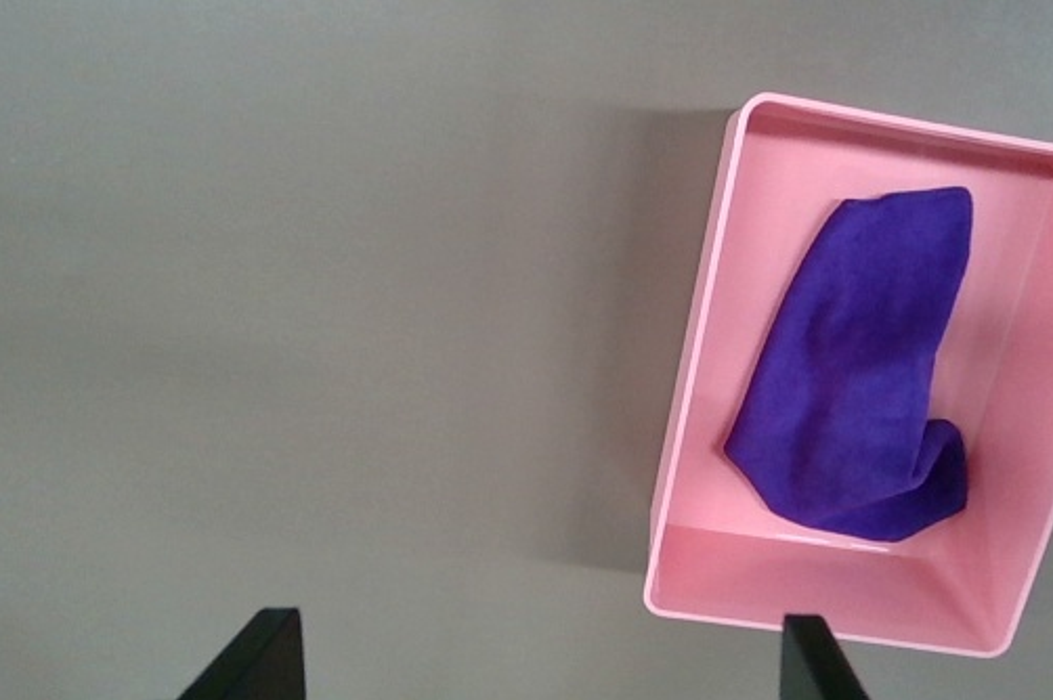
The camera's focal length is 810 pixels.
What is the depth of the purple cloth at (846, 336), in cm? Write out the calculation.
True size ≈ 24.0 cm
Edge pixels: (844, 532), (849, 201)
Apparent size = √((849 - 844)² + (532 - 201)²) = 331 px
Distance from the camera = focal length × true size / apparent size = 810 × 24.0 / 331 = 58.7 cm
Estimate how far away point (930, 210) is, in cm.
52.9
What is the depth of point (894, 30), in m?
0.501
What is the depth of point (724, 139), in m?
0.511
